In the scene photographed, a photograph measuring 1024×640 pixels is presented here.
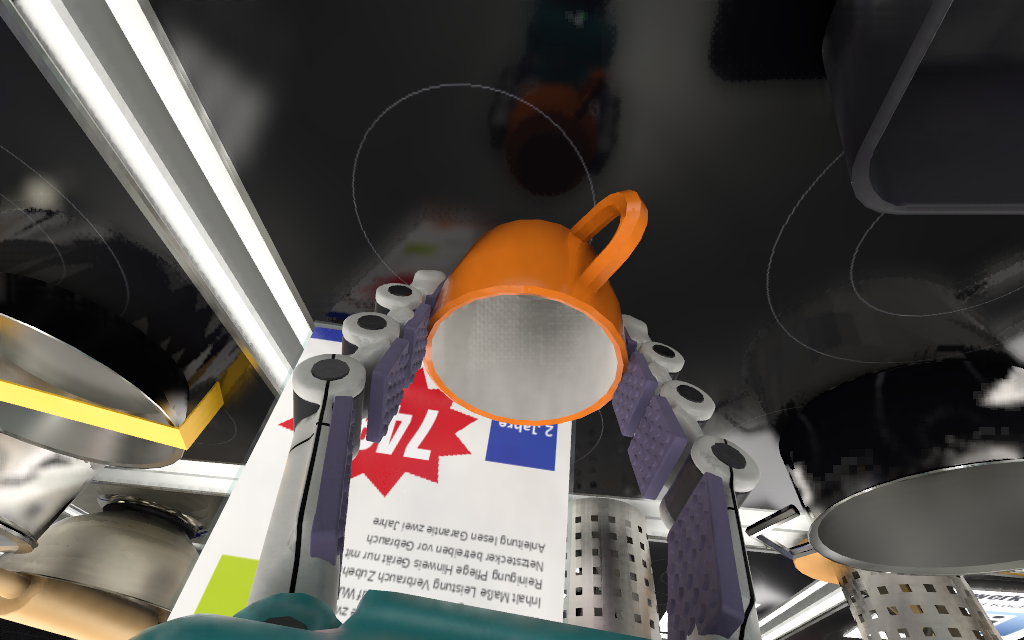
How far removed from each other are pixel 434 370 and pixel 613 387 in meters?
0.07

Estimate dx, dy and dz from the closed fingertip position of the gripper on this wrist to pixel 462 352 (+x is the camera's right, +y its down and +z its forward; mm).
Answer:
(-26, 7, 20)

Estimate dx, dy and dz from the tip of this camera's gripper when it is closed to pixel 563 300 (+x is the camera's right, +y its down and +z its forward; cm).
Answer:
(1.0, -1.2, -3.2)

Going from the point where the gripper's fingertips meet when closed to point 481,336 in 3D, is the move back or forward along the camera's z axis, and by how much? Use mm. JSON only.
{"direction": "forward", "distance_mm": 32}

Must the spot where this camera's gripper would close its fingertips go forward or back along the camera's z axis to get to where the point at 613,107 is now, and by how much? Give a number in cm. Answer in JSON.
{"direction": "forward", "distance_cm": 4.5}

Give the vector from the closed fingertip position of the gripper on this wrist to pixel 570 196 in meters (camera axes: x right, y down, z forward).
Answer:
(0.028, -0.076, 0.077)

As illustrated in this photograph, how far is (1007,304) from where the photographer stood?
241mm

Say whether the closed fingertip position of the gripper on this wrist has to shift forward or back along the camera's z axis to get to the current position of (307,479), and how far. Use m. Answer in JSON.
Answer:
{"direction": "back", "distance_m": 0.084}

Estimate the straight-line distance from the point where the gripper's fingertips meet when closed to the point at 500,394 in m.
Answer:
0.03

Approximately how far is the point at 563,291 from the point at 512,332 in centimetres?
7.8

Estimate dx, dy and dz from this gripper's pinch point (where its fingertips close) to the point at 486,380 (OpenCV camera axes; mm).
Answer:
(-16, 19, 22)

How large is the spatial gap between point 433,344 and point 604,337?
0.220 ft

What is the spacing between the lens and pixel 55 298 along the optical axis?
0.31 metres

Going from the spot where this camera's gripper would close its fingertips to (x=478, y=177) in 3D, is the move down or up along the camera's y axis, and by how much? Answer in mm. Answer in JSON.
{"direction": "up", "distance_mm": 86}

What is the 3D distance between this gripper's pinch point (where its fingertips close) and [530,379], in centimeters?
3.4

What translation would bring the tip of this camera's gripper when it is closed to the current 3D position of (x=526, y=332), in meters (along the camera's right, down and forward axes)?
(0.002, -0.001, 0.044)

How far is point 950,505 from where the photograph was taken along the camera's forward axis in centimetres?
33.3

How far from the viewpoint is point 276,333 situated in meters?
0.36

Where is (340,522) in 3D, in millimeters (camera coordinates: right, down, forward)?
(-26, 31, 61)

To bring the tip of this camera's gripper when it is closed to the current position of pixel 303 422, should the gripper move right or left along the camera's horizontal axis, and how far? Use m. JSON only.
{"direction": "left", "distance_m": 0.049}
